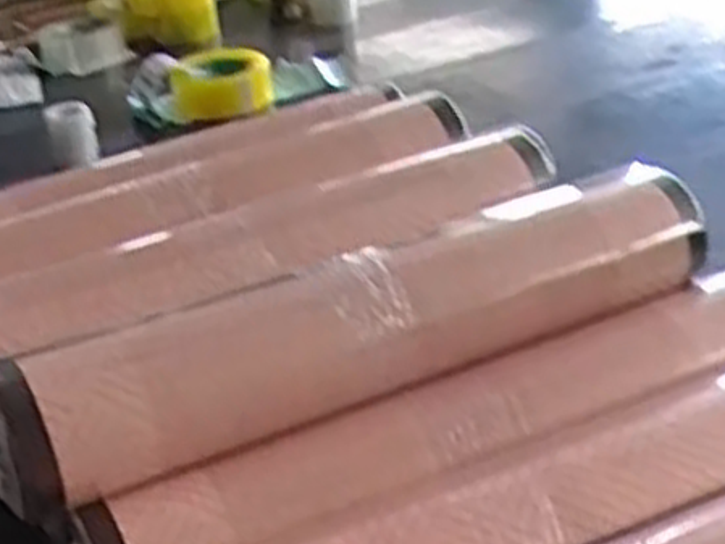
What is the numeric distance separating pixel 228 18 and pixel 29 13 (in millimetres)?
341

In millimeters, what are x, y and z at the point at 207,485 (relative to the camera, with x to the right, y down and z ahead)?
(-92, 127, 717)

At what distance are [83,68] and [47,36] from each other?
0.336ft

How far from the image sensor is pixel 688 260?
2.788 feet

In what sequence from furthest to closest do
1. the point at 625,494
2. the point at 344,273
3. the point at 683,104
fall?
the point at 683,104 > the point at 344,273 > the point at 625,494

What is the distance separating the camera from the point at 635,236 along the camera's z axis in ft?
2.747

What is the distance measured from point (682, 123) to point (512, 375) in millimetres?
648

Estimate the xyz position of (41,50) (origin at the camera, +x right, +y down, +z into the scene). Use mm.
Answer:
(-464, -320, 1720)

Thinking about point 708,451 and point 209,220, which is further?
point 209,220

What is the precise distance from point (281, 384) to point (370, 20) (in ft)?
3.662

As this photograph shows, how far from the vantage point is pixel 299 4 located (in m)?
1.777

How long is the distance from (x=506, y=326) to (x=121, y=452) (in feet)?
0.862

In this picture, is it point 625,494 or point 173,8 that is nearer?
point 625,494

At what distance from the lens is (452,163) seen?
2.937 ft

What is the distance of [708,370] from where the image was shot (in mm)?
796

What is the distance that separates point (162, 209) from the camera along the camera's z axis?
87.0 centimetres

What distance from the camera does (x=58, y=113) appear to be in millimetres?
1345

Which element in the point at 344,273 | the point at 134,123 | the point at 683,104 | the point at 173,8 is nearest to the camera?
the point at 344,273

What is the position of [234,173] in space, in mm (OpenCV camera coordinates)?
(-96, -74, 903)

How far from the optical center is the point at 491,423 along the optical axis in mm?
764

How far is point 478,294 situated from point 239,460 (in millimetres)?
189

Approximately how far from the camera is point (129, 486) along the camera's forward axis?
0.704 metres

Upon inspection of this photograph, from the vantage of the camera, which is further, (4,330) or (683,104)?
(683,104)
